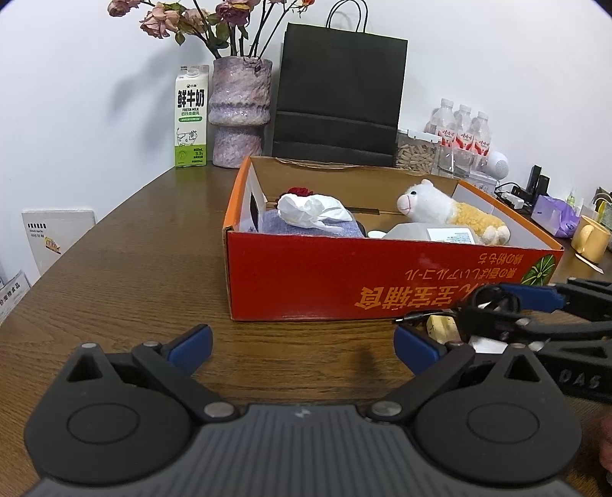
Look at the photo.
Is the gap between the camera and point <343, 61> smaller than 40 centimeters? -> no
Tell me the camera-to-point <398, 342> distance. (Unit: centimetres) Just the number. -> 13.2
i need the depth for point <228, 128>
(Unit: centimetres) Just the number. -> 53.8
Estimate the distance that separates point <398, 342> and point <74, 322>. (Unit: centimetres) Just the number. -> 23.3
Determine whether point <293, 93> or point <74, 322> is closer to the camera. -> point <74, 322>
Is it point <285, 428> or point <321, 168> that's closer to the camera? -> point <285, 428>
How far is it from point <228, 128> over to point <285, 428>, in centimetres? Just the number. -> 59.2
